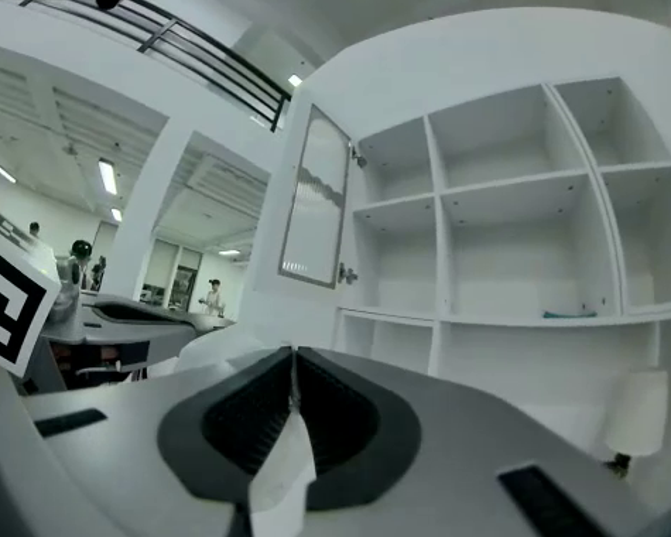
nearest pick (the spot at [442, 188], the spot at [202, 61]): The spot at [442, 188].
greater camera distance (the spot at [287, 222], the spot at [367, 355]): The spot at [367, 355].
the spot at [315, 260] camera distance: 567mm.
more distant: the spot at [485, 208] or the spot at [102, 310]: The spot at [485, 208].
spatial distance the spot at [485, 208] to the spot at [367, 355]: 617mm.
